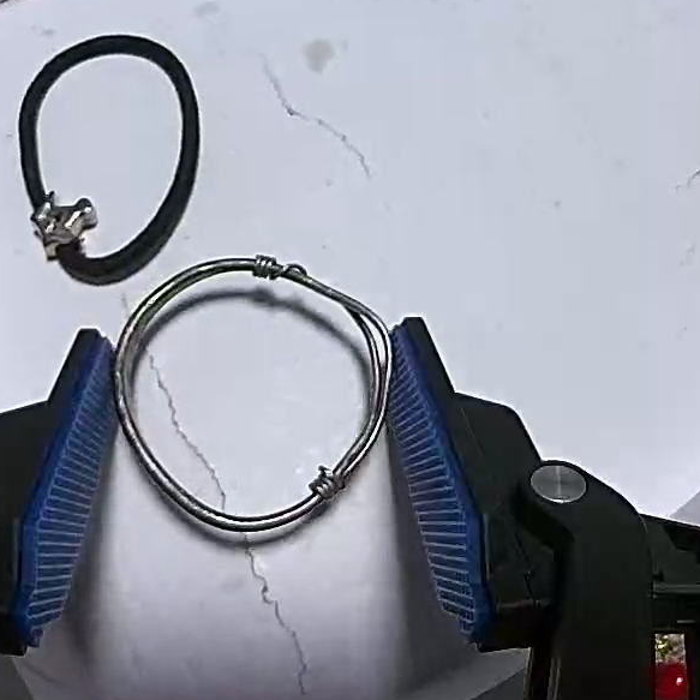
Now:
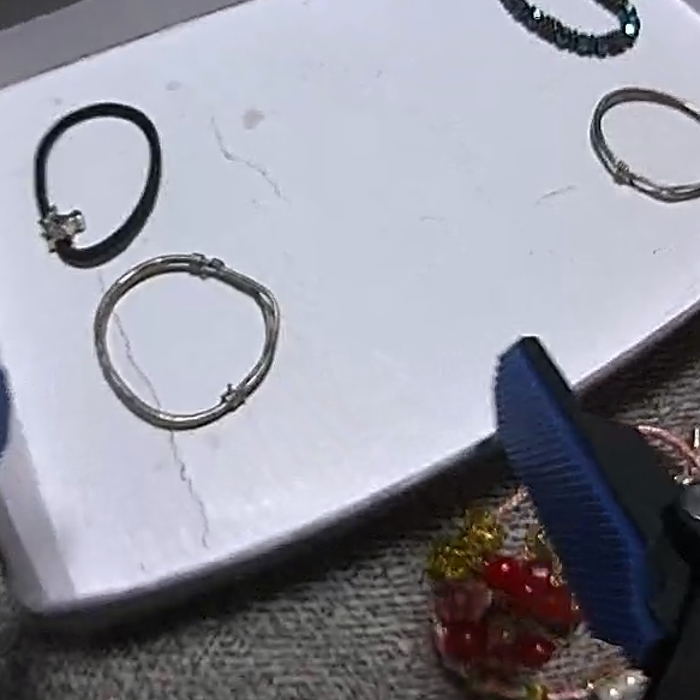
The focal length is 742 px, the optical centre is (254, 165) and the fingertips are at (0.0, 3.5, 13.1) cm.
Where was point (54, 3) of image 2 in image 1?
out of view
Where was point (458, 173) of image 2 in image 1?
[593, 135]
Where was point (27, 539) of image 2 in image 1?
out of view
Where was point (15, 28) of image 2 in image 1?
out of view
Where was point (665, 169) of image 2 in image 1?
out of view
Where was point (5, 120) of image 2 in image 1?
out of view
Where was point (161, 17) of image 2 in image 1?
out of view
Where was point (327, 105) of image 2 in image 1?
[414, 37]
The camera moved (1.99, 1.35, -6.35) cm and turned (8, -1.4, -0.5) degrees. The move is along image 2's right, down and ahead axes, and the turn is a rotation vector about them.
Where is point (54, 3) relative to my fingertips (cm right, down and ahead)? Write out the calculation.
In image 1: out of view, so can't triangulate
Depth: about 24.1 cm
Right of the camera: about -6.8 cm
Down from the camera: about -5.5 cm
From the fingertips = (right, down, depth) - fingertips = (-6.8, -5.5, 24.1) - (0.0, 3.5, 13.1) = (-6.8, -9.0, 11.0) cm
Between the fingers? no
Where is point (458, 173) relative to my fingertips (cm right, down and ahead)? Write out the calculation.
In image 1: (593, 135)
Lens distortion: too large to triangulate
Depth: about 21.7 cm
Right of the camera = (x - centre x) * depth / focal length = (458 - 254) * 21.7 / 742 = 6.0 cm
Down from the camera = (y - centre y) * depth / focal length = (173 - 165) * 21.7 / 742 = 0.2 cm
From the fingertips = (right, down, depth) - fingertips = (6.0, 0.2, 21.7) - (0.0, 3.5, 13.1) = (6.0, -3.3, 8.6) cm
Between the fingers? no
